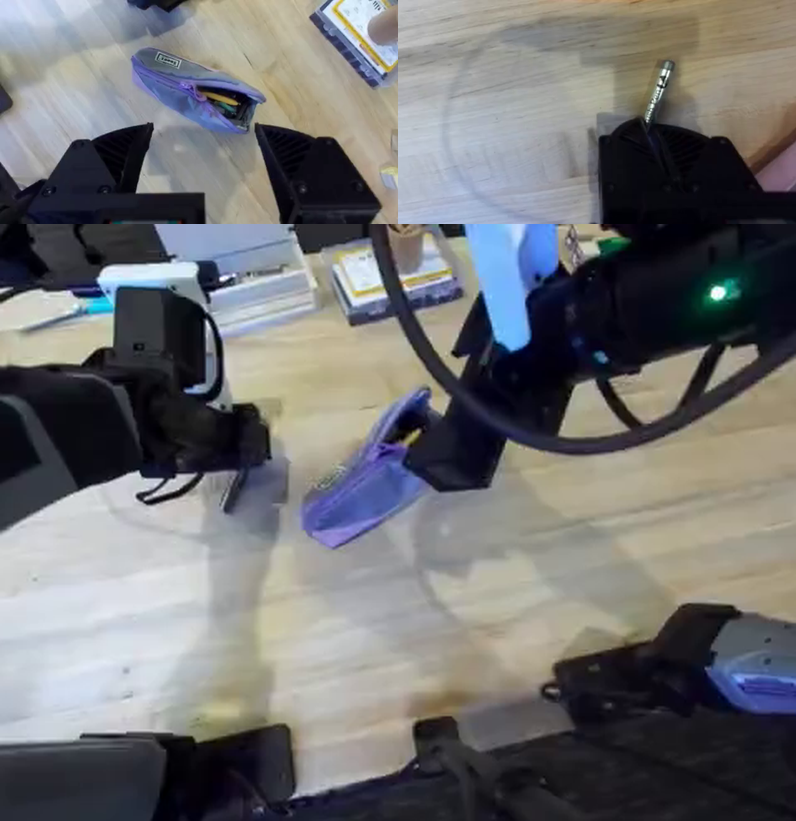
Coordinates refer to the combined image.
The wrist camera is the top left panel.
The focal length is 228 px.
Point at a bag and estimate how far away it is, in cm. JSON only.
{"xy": [186, 87], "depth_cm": 31.7}
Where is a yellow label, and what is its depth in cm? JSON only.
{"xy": [360, 31], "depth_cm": 41.4}
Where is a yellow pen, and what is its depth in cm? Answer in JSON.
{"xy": [219, 98], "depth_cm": 36.4}
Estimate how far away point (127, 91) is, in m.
0.402
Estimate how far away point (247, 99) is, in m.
0.375
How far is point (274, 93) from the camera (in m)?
0.430
